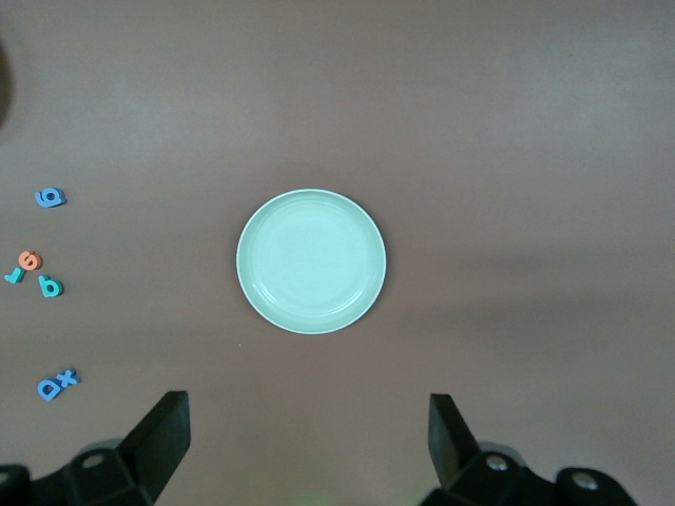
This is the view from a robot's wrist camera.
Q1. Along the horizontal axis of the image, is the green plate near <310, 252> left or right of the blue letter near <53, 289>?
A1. right

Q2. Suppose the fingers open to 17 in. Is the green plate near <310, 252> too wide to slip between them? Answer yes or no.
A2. No.

